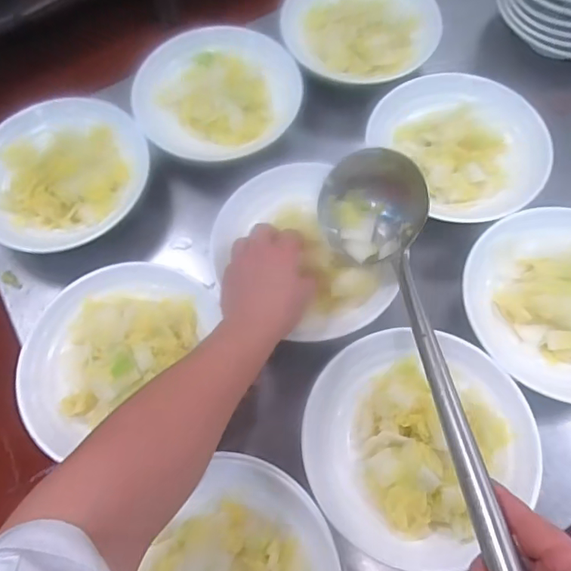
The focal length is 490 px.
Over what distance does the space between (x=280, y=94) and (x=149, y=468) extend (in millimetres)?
513

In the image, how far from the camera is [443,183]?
1.973ft

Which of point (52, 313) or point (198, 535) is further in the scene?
point (52, 313)

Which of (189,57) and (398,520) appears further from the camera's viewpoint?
(189,57)

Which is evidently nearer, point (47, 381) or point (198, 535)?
point (198, 535)

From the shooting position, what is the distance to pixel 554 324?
1.745ft

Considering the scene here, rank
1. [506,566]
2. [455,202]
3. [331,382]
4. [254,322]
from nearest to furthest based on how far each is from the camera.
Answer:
[506,566] → [254,322] → [331,382] → [455,202]

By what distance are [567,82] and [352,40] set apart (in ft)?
1.071

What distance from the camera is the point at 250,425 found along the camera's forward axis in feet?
1.787

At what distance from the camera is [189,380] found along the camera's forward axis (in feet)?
1.199

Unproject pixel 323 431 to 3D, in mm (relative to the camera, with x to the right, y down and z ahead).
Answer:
(39, 148, 497)

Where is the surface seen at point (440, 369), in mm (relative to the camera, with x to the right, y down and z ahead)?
(127, 69, 401)

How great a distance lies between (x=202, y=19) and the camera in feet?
5.417

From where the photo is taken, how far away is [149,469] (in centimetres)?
30.9

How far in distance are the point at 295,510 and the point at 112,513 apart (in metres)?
0.215

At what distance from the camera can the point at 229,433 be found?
21.22 inches

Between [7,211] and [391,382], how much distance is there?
0.504 metres

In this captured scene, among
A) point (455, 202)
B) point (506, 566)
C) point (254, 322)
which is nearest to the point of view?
point (506, 566)

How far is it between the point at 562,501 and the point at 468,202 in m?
0.343

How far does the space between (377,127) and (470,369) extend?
320 mm

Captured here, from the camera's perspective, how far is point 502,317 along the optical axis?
0.551m

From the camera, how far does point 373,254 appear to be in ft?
1.741

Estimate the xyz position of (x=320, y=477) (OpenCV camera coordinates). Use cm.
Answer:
(3.4, 18.9, 48.1)
